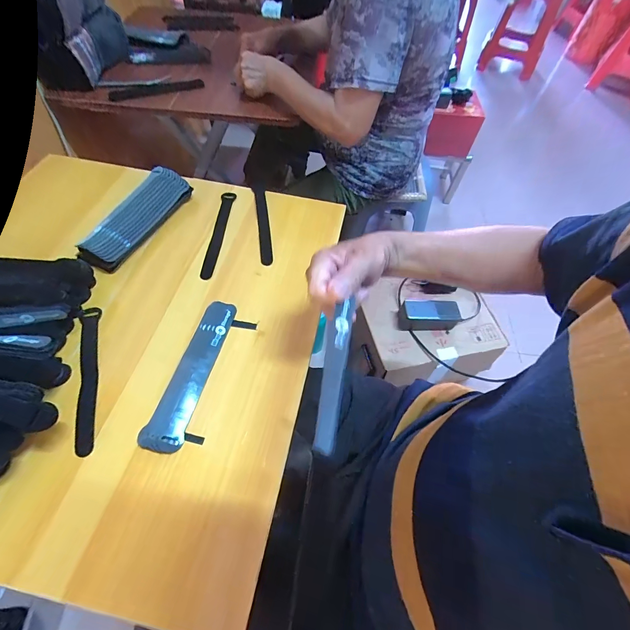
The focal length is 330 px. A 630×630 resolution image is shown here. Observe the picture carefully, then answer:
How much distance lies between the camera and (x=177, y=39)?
88.1 centimetres

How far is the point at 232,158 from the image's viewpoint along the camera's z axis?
4.932 ft

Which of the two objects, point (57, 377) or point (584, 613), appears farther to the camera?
point (57, 377)

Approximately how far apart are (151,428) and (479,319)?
72.6 centimetres

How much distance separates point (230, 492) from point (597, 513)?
31.1 cm

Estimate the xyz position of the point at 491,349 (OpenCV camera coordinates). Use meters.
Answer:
(0.410, 0.081, 0.758)

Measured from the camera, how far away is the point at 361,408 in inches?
18.27

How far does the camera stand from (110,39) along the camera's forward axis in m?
0.752

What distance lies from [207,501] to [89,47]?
92.6cm

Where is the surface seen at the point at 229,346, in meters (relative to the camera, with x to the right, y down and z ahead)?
(-0.114, 0.041, 0.434)

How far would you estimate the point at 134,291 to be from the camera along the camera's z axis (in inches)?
19.73

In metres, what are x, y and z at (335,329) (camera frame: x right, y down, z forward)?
(0.018, 0.013, 0.295)

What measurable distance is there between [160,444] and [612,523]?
1.245ft

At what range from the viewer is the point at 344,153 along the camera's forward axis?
78.8cm

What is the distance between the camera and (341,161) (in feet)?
2.618

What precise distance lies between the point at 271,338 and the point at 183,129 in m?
0.680

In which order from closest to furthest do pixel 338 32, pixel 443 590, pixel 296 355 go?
pixel 443 590 → pixel 296 355 → pixel 338 32

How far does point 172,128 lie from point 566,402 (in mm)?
941

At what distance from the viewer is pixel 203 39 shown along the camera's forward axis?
0.915 m

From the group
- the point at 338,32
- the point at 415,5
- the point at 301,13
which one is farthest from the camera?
the point at 301,13

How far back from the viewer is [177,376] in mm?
411

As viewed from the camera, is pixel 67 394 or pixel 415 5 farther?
pixel 415 5

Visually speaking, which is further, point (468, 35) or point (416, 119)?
point (468, 35)
